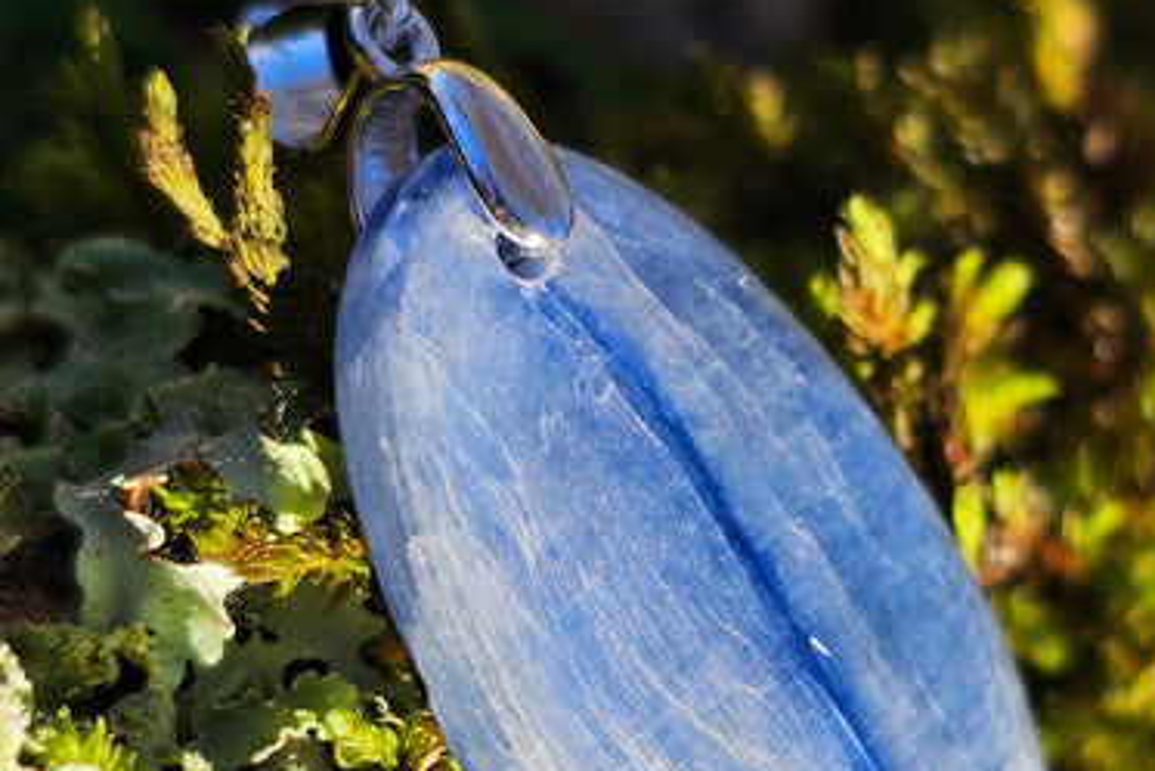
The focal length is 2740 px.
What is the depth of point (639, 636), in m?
0.082
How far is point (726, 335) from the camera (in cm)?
8.8
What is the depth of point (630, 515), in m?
0.083
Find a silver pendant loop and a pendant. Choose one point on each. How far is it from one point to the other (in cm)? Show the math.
Silver pendant loop: pixel (394, 106), depth ≈ 8.7 cm
Pendant: pixel (685, 620), depth ≈ 8.3 cm
Gap in the image plane ≈ 1.9 cm
Depth gap = 8.7 − 8.3 = 0.4 cm
Total distance = √(gap in the image plane² + depth gap²) = √(1.9² + 0.4²) = 1.9 cm
